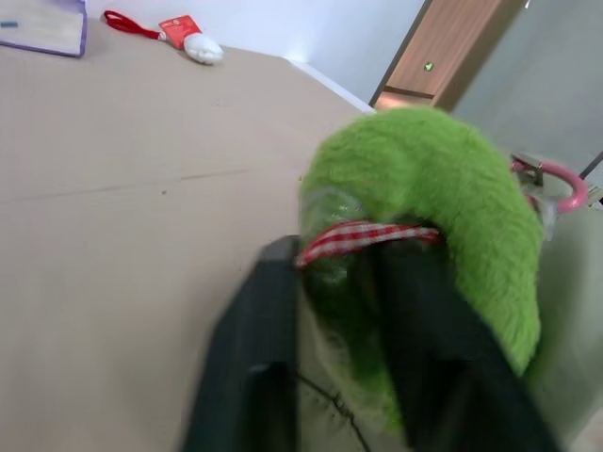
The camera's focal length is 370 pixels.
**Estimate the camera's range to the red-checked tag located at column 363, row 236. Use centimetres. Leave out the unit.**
8.4

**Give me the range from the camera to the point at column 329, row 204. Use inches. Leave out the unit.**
3.5

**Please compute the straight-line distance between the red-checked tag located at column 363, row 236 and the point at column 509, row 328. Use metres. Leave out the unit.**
0.038

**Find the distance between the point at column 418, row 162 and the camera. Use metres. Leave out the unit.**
0.089

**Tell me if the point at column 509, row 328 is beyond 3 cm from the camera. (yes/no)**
Yes

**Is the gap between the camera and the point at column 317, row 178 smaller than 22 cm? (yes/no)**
Yes

